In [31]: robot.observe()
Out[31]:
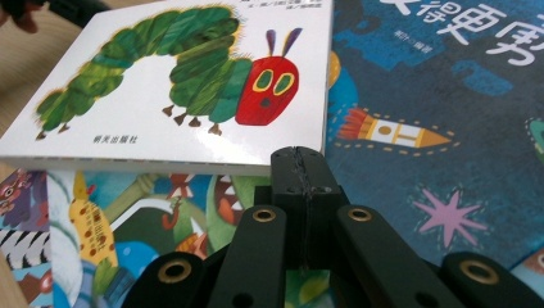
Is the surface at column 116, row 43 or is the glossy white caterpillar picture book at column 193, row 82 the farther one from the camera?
surface at column 116, row 43

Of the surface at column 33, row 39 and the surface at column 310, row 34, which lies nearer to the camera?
surface at column 310, row 34

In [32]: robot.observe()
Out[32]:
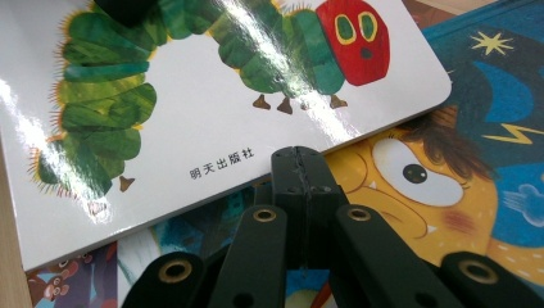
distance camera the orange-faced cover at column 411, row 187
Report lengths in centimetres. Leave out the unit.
10.4

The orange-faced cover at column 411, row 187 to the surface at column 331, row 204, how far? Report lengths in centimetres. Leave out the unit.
4.9

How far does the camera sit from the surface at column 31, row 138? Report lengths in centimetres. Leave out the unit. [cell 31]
14.4

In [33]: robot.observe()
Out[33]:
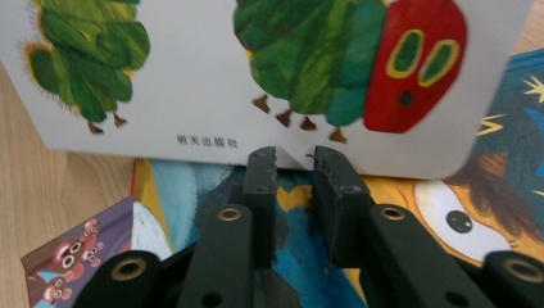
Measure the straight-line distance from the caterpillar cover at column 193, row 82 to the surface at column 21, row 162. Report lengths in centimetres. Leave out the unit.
15.0

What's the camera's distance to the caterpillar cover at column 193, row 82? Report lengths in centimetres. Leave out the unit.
10.2

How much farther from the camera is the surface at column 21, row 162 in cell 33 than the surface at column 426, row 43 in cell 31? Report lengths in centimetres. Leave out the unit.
3.5

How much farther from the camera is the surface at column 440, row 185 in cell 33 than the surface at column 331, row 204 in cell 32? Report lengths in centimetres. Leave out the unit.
3.6

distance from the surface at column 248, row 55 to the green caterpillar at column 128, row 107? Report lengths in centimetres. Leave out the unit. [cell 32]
4.7

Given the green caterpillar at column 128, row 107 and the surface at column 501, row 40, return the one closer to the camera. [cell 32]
green caterpillar at column 128, row 107

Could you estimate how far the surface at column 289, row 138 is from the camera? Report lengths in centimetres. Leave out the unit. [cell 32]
9.6

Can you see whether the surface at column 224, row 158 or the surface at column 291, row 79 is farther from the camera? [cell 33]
surface at column 224, row 158

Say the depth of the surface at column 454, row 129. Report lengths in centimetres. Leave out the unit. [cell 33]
9.7

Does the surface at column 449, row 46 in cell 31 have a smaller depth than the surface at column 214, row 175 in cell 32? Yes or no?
No.

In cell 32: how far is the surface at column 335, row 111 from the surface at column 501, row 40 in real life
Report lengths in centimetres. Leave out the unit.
10.2

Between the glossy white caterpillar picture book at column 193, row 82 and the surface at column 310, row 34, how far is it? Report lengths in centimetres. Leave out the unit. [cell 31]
6.2

